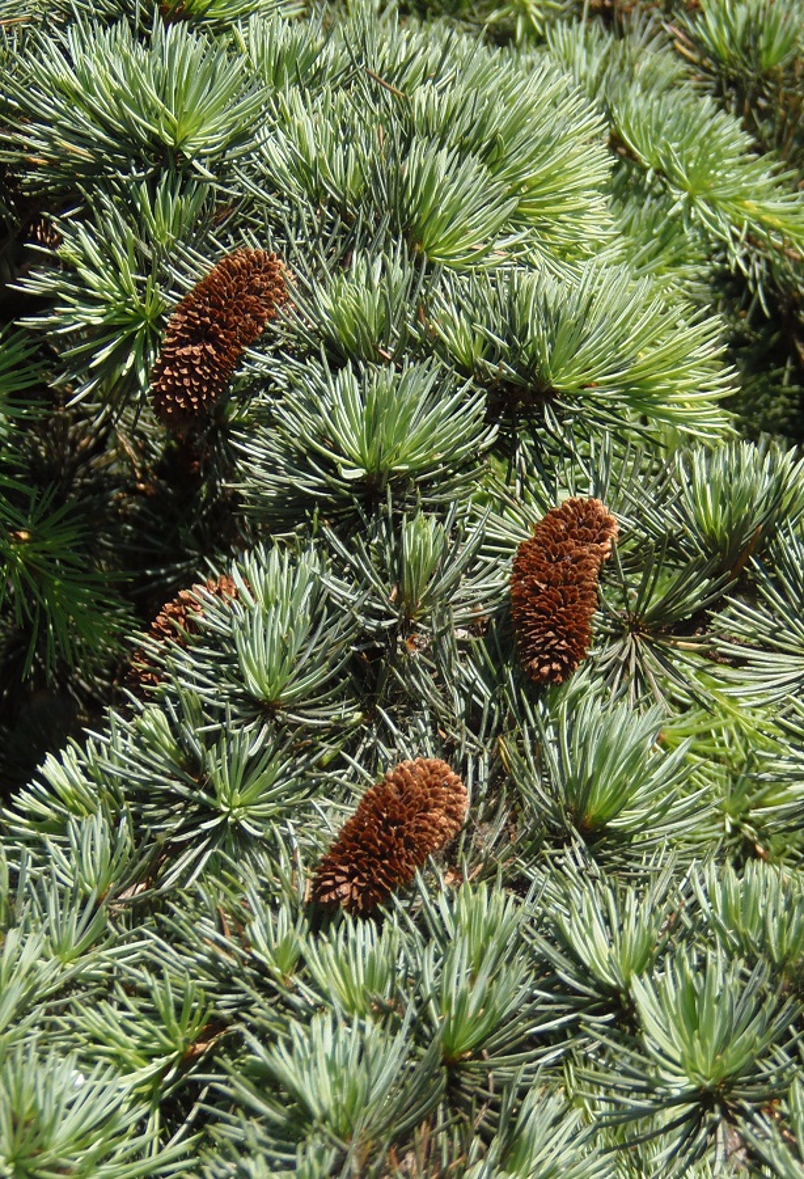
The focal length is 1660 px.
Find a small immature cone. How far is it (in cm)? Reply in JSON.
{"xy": [559, 587], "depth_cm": 37.1}
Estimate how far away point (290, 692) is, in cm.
36.5
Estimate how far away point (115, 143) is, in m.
0.418
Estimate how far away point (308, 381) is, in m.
0.390
